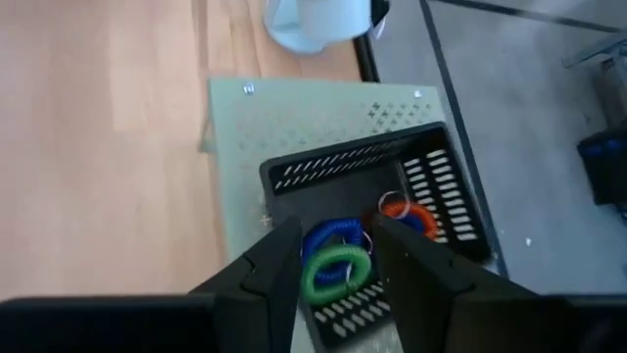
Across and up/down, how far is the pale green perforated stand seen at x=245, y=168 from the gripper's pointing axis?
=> 5.9cm to the left / 2.0cm down.
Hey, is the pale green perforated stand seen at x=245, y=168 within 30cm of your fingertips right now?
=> Yes.
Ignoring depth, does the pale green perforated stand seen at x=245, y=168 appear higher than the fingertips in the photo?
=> Yes.
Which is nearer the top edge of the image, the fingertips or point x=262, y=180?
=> Point x=262, y=180.
